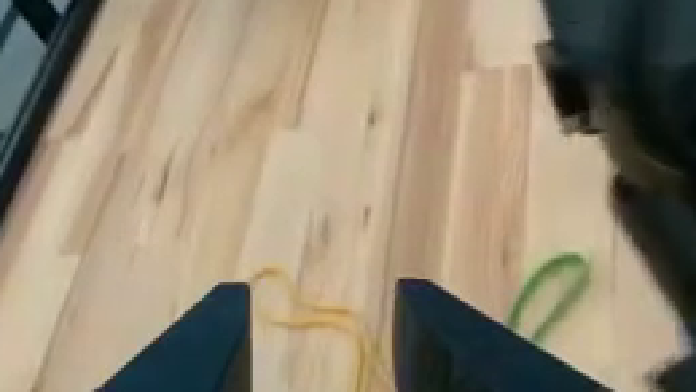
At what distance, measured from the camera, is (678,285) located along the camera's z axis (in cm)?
25.2

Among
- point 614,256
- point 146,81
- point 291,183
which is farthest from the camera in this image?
point 146,81

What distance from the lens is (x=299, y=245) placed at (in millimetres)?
532

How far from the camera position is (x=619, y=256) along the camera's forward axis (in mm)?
454

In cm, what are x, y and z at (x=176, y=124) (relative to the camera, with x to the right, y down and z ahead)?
(-13.1, -5.4, 64.5)

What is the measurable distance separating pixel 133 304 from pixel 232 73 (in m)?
0.20

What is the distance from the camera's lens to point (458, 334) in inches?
3.55

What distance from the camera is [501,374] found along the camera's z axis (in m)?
0.08

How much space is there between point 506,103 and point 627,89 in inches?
13.33

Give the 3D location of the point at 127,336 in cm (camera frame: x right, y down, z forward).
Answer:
(-14.0, 8.9, 53.9)

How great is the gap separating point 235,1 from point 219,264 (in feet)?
0.86

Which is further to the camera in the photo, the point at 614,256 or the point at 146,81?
the point at 146,81

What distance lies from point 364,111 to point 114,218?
193mm

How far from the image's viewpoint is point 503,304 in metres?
0.46

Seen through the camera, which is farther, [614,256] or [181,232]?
[181,232]

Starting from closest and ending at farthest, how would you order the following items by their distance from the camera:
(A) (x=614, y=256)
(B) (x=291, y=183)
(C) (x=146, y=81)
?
(A) (x=614, y=256)
(B) (x=291, y=183)
(C) (x=146, y=81)

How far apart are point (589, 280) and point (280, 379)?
0.559 feet

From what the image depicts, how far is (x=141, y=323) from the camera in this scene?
0.54 m

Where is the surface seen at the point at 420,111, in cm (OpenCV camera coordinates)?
(4.4, -5.4, 56.2)

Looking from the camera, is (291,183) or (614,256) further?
(291,183)

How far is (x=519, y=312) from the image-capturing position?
455 millimetres

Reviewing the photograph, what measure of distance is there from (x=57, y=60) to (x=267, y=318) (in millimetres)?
368

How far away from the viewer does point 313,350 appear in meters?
0.49
